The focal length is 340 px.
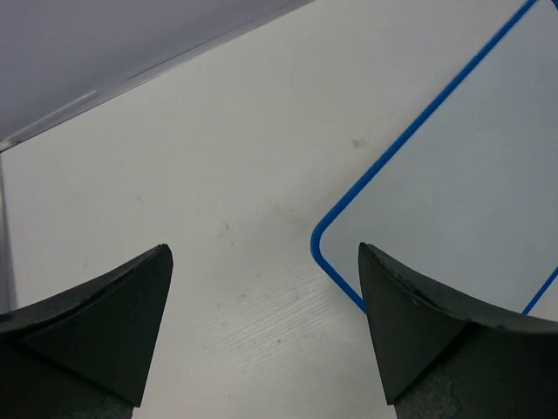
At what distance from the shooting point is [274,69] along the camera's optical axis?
20.34 inches

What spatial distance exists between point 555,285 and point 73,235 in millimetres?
558

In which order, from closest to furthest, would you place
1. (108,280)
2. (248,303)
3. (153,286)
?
(108,280) → (153,286) → (248,303)

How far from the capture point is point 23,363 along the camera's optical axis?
6.6 cm

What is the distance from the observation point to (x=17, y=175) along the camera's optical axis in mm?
530

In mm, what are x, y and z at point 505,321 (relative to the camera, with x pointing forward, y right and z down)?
(66, 44, 21)

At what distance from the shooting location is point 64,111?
1.862 ft

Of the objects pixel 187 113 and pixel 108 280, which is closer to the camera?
pixel 108 280

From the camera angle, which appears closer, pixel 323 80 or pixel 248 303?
pixel 248 303

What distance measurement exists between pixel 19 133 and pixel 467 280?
2.259 ft

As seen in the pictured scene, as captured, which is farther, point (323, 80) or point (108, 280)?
point (323, 80)

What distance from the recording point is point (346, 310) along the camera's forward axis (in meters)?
0.368

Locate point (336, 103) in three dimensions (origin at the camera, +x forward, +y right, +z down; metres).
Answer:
(0.472, 0.081, -0.151)

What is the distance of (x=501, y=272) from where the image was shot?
0.976ft

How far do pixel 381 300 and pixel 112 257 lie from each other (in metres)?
0.416

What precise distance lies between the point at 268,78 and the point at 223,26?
0.425 feet

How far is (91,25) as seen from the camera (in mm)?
472

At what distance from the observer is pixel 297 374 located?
1.159 feet

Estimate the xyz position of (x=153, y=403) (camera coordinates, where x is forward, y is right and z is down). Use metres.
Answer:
(0.368, -0.135, 0.206)

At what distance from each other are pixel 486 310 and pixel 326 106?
1.422 feet

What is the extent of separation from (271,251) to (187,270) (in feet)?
0.351

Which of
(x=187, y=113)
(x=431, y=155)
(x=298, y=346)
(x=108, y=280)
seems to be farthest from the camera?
(x=187, y=113)

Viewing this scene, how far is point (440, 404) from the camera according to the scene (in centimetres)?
7.8
